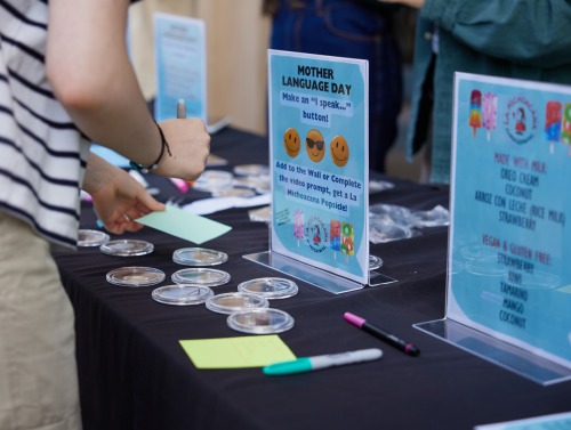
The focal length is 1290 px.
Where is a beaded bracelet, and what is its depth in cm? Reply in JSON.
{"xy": [160, 155], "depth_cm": 160.0}
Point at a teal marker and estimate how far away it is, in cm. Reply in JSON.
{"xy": [321, 362], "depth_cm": 147.6}
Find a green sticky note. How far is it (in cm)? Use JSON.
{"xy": [236, 351], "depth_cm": 152.2}
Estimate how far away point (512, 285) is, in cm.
156.4
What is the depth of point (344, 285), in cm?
176.4
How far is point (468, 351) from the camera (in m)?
1.547
